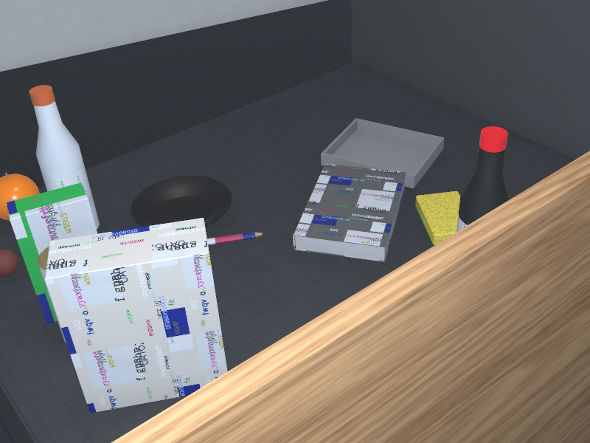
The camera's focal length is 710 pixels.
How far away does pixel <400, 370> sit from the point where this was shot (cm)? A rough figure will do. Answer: The camera's distance to pixel <400, 370> comes out to 45 centimetres.
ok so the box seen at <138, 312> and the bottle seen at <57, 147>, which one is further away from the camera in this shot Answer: Of the box seen at <138, 312> and the bottle seen at <57, 147>, the camera is farther from the bottle.
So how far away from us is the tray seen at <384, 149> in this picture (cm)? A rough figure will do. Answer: The tray seen at <384, 149> lies at roughly 123 centimetres from the camera.
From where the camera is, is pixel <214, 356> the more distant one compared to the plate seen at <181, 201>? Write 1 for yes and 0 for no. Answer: 0
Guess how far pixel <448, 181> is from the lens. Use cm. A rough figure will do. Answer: The picture puts pixel <448, 181> at a depth of 115 centimetres.
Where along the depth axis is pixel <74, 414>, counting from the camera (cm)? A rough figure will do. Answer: From the viewpoint of this photo, pixel <74, 414> is 81 centimetres away.
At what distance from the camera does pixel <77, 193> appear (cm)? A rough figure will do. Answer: Measured from the camera, pixel <77, 193> is 86 centimetres away.
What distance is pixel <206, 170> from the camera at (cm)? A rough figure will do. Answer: The distance between the lens and pixel <206, 170> is 121 centimetres.
